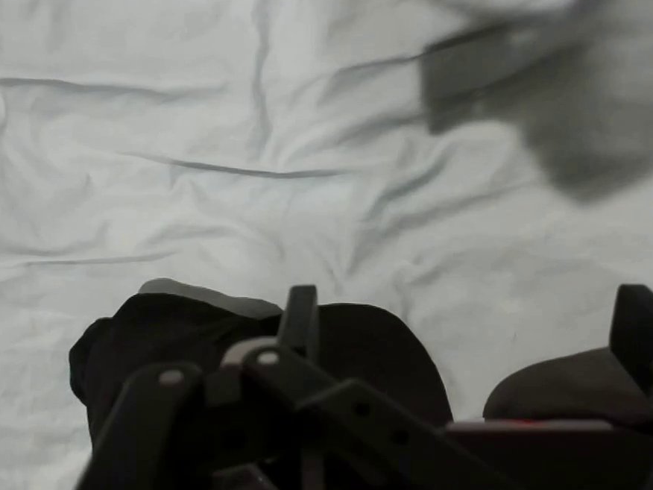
The distance of the point at (496, 371) from the black cap at pixel (378, 348) is about 7.9 centimeters.
The depth of the point at (496, 371) is 35.2 centimeters.
The estimated depth of the black cap at pixel (378, 348) from the camera is 36.8 centimeters.
Of the point at (218, 241) and the point at (388, 476), the one nearer the lens is the point at (388, 476).
In the real scene, the point at (218, 241) and the point at (246, 277) are separated by 3.3 centimeters, point to point.
The camera is separated from the point at (183, 315) by 41.7 centimeters.
Of the point at (442, 457) and the point at (246, 277), nearest the camera position is the point at (442, 457).
The real-world distance between the point at (442, 457) and the point at (229, 189) is approximately 33.0 centimeters.
